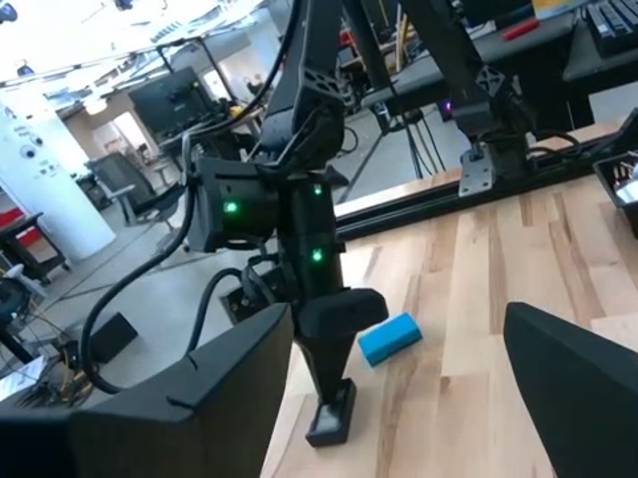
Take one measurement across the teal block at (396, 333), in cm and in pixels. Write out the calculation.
True size ≈ 6.2 cm
Edges: (362, 353), (415, 323)
Apparent size = √((415 - 362)² + (353 - 323)²) = 61 px
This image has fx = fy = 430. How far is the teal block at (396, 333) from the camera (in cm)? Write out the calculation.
Depth = focal length · true size / apparent size = 430 · 6.2 / 61 = 43.7 cm
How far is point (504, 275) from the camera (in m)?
0.472
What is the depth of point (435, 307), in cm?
47.6
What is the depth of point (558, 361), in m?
0.082
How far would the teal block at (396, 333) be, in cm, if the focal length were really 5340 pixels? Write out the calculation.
Depth = focal length · true size / apparent size = 5340 · 6.2 / 61 = 542.8 cm
